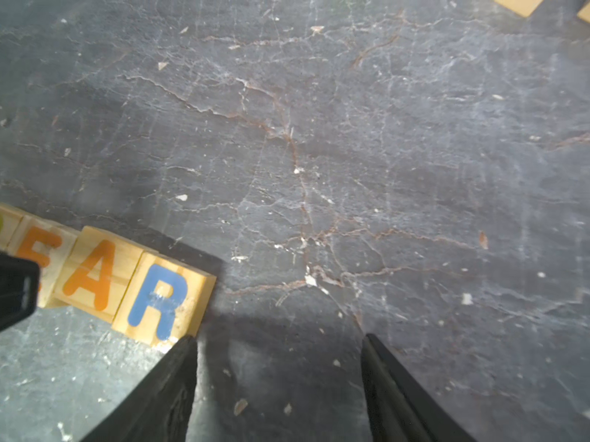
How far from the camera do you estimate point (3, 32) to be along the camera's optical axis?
0.14 m

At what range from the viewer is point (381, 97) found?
0.418ft

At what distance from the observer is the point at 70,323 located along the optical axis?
107mm

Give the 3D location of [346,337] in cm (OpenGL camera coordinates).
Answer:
(2.1, -4.5, -10.6)

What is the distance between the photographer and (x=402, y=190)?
0.386 feet

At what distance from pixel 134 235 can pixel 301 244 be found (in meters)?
0.08

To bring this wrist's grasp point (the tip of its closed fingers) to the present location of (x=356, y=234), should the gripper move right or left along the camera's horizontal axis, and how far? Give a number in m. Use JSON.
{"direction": "right", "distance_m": 0.033}

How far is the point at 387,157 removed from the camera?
0.397 feet

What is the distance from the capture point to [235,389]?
0.10 metres

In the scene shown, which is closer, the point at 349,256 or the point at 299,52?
the point at 349,256

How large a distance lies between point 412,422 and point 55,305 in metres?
0.14

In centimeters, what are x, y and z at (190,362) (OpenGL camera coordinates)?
(-3.9, -4.9, -9.1)

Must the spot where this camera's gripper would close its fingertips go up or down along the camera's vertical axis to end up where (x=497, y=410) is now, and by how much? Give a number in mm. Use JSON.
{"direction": "down", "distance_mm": 19}

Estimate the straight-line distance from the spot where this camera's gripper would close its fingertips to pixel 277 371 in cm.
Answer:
1.2

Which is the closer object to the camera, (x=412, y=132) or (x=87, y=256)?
(x=87, y=256)

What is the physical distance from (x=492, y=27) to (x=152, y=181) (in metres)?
0.19

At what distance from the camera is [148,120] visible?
0.417 feet

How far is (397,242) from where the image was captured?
0.371ft

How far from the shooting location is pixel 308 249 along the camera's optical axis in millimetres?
113

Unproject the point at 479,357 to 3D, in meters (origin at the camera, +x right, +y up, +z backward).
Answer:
(0.072, -0.050, -0.104)

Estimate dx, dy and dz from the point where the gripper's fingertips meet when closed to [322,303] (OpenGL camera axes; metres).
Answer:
(0.017, 0.015, -0.012)

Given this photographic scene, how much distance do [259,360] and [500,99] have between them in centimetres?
16.0

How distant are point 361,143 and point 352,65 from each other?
0.04 metres

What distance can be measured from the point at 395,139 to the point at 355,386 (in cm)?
10.3
